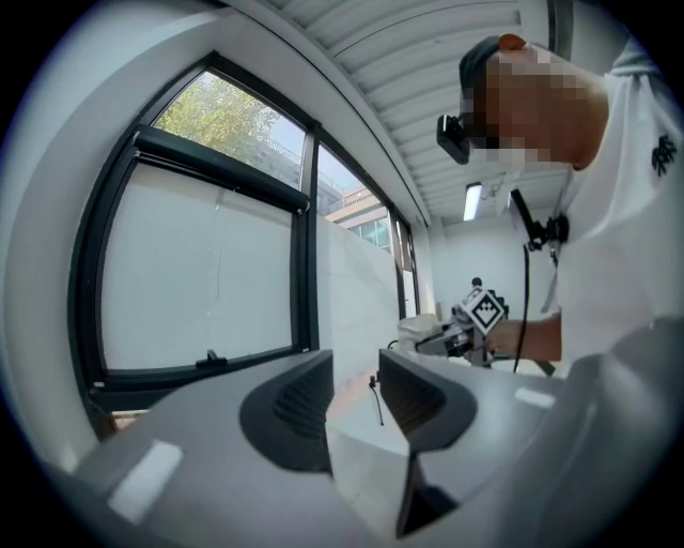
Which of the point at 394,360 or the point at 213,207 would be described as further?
the point at 213,207

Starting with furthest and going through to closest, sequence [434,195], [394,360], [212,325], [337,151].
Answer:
[434,195], [337,151], [212,325], [394,360]

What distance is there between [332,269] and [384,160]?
3.873 ft

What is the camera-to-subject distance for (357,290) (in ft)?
3.692

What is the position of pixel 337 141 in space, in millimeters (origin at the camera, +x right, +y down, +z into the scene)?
(-63, -1059, 1118)

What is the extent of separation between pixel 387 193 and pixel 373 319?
146.3cm

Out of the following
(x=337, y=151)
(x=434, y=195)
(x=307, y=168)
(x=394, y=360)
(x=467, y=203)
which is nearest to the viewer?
(x=394, y=360)

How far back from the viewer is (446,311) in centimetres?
222.7

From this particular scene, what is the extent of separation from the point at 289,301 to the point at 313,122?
1.209 metres

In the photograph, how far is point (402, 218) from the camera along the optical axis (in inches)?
88.75

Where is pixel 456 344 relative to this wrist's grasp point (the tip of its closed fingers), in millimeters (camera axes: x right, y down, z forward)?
(223, 99, 166)

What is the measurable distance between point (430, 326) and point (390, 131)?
1.604 meters

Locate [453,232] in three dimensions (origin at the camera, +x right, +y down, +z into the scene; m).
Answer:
(1.928, -0.667, 2.501)

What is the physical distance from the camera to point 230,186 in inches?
20.38

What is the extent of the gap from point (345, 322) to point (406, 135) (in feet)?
5.471

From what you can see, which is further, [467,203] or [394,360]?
[467,203]

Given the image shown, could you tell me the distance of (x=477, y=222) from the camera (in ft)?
7.532

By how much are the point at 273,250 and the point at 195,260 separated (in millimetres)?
310

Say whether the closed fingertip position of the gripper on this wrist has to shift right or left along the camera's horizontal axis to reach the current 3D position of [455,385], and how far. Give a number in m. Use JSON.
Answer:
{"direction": "right", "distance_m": 0.039}

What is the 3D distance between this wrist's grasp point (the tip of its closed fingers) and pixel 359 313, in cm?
103.3

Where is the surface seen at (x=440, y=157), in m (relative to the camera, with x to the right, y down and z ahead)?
(1.027, -1.205, 1.364)

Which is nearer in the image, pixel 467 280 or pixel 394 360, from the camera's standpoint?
pixel 394 360

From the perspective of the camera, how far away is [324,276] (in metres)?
0.887

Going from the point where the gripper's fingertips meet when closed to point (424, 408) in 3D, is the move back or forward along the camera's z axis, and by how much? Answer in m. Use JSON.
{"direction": "back", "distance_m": 0.050}

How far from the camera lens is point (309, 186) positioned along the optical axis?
2.545 feet

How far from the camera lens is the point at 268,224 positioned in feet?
2.172

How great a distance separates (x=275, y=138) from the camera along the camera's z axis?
76.2 cm
